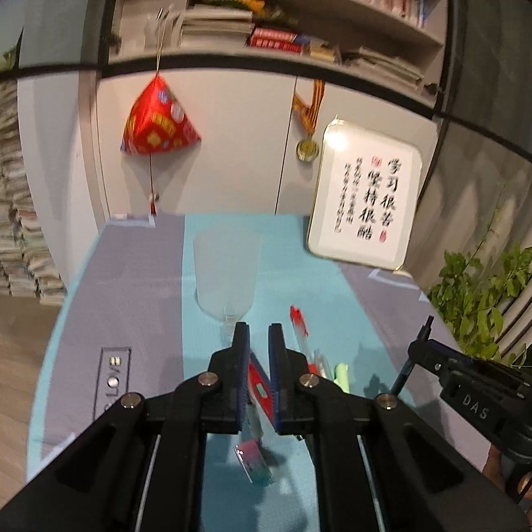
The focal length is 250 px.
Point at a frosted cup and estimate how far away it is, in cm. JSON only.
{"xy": [230, 264], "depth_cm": 25.1}
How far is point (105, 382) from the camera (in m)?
0.211
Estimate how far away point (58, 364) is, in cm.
20.7
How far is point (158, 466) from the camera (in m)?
0.040
